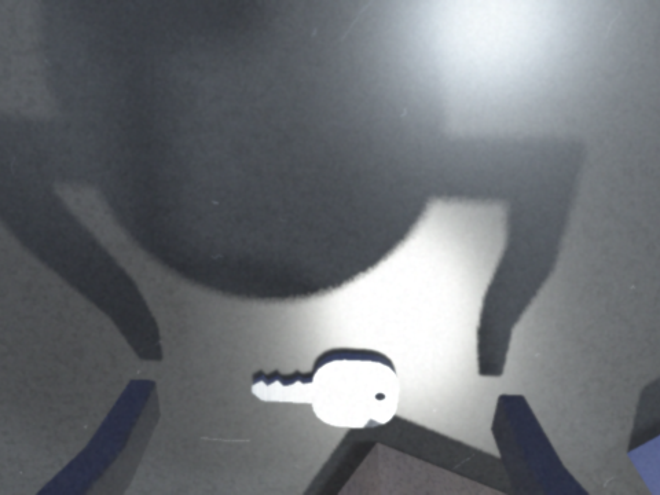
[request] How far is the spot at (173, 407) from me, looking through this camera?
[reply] Approx. 168 mm
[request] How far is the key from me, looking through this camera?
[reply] Approx. 158 mm
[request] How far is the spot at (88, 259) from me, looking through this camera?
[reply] Approx. 145 mm
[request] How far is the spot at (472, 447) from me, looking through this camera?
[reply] Approx. 172 mm
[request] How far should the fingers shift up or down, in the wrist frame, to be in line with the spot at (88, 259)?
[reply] Up by 39 mm
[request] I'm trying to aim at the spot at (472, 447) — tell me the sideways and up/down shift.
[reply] Right by 49 mm; down by 31 mm
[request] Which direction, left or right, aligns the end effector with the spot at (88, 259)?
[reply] Left
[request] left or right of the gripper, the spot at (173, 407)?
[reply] Left
